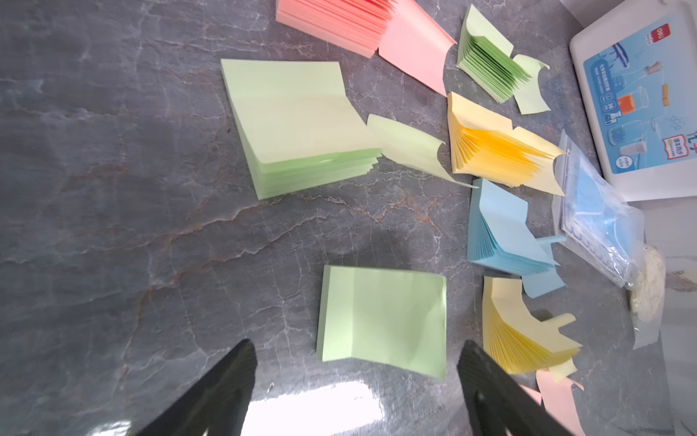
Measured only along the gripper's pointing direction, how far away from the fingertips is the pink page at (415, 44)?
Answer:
The pink page at (415, 44) is 8.1 in ahead.
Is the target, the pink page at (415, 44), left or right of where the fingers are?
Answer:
The answer is right.
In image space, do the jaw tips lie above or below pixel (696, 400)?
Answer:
In the camera image, the jaw tips are above pixel (696, 400).
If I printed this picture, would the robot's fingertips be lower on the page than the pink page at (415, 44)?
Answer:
Yes.
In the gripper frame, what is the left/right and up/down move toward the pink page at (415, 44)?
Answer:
You'd move 2.2 in right and 4.7 in up.
